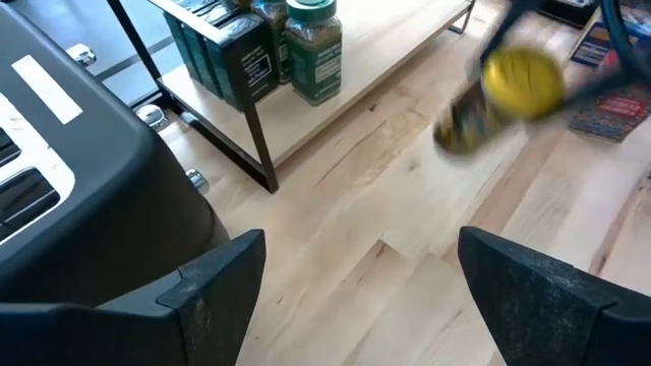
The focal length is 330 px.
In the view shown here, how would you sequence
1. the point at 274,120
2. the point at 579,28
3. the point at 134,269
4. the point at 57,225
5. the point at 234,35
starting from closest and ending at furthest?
the point at 57,225 → the point at 134,269 → the point at 234,35 → the point at 274,120 → the point at 579,28

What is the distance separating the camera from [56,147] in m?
0.179

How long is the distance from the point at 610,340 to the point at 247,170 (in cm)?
34.6

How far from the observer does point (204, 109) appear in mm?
363

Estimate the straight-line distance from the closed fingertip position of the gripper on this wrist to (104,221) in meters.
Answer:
0.138

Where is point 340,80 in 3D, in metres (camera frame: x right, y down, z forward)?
(0.013, -0.114, 0.359)

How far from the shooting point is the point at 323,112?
0.357m

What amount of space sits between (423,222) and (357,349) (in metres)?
0.137

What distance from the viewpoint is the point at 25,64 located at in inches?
8.21

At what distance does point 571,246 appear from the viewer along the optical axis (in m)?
0.316

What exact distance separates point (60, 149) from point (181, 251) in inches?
3.86

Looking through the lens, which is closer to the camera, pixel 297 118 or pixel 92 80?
pixel 92 80

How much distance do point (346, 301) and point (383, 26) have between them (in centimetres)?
35.9

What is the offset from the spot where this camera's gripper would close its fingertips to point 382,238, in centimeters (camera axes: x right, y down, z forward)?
(4.4, 3.3, 21.4)

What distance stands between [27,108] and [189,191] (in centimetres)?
10.2

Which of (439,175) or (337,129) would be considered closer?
(439,175)

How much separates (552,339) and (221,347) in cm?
7.1

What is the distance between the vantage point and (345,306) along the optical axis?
289 millimetres

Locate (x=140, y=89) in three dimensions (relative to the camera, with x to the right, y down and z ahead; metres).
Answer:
(-0.243, -0.124, 0.425)

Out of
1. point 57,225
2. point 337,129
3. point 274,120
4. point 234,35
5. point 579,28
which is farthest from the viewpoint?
point 579,28

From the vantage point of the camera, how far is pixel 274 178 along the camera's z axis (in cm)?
33.5

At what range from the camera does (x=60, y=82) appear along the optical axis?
201 mm

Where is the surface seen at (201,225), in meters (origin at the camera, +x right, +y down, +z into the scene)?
(-0.096, 0.030, 0.250)

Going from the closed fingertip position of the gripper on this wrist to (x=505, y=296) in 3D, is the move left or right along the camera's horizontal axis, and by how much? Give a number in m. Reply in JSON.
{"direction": "right", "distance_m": 0.034}

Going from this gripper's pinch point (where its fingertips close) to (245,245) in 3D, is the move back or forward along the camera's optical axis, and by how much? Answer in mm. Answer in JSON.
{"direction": "back", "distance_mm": 20}

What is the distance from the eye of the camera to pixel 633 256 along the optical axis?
309mm

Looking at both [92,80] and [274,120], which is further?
[274,120]
